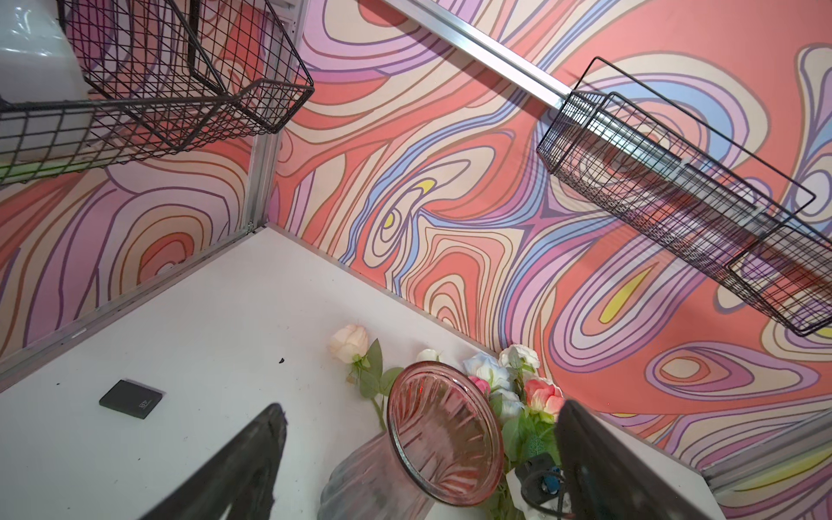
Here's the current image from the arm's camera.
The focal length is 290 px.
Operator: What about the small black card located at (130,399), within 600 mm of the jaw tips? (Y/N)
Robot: Y
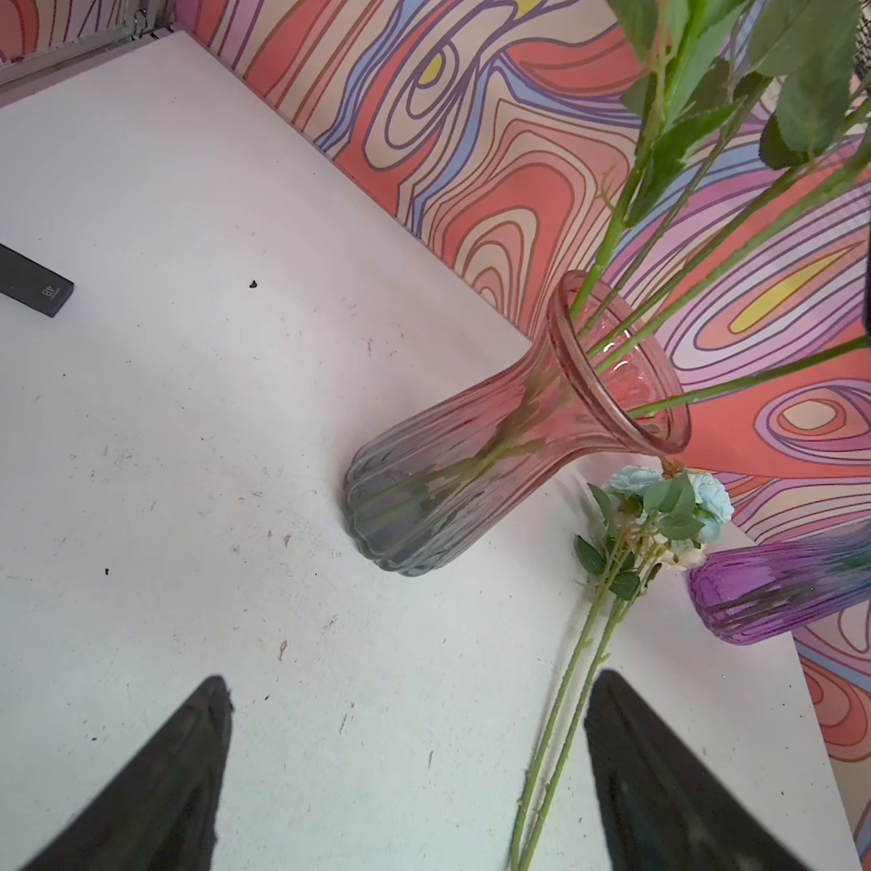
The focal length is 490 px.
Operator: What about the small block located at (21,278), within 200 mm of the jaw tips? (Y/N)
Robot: N
